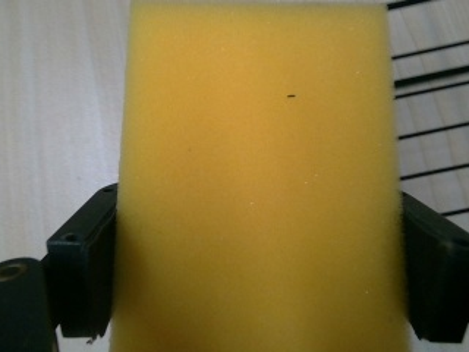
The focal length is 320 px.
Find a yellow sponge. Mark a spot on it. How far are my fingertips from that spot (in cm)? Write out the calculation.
Where the fingertips would meet: pixel (241, 200), depth: about 11.2 cm
Yellow sponge: pixel (258, 176), depth: about 7.4 cm
Ahead = object depth - fingertip depth = 7.4 - 11.2 = -3.8 cm
Right of the fingertips: about 0.1 cm
Down from the fingertips: about -0.8 cm
Total distance = sqrt(ahead^2 + right^2 + down^2) = sqrt((-3.8)^2 + 0.1^2 + (-0.8)^2) = 3.9 cm
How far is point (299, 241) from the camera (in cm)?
7.2
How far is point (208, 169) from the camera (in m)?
0.074
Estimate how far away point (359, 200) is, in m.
0.074
